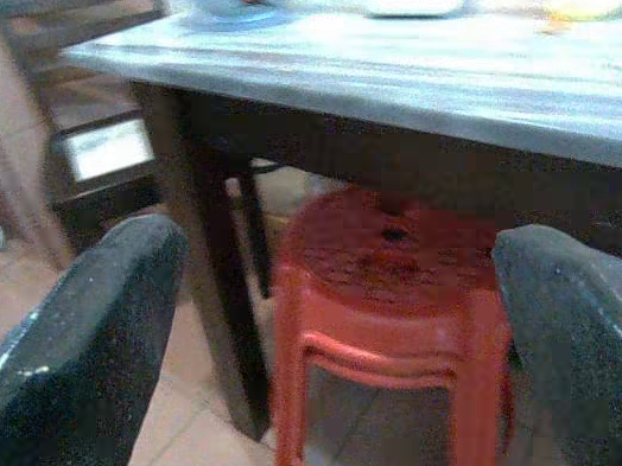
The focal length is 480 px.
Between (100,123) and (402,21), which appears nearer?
(402,21)

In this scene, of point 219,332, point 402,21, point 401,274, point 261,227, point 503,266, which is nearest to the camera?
point 503,266

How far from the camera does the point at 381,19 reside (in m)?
0.451

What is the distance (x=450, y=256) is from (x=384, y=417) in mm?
467

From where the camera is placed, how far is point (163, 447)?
893 mm

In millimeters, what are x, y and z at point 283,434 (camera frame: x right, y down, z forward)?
(-41, 296, 715)

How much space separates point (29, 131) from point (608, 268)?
131.0 centimetres

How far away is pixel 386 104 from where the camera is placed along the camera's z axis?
11.61 inches

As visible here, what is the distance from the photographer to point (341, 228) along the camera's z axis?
0.625 metres

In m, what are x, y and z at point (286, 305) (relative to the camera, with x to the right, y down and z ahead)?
(-0.029, 0.086, 0.581)

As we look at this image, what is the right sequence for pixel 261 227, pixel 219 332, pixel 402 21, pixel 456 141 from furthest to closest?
pixel 261 227, pixel 219 332, pixel 402 21, pixel 456 141

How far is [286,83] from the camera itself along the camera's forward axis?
0.333 m

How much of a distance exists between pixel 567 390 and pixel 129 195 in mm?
883

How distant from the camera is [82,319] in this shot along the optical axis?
0.064 m

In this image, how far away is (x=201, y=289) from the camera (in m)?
0.666

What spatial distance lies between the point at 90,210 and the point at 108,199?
0.036m

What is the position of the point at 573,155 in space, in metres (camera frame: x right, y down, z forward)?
(0.135, -0.040, 0.247)

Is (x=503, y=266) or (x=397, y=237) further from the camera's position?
(x=397, y=237)

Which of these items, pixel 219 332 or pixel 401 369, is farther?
pixel 219 332

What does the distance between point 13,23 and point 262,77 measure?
0.943 metres

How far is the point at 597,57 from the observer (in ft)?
1.053

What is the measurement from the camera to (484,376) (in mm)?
538

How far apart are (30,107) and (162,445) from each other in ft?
2.705
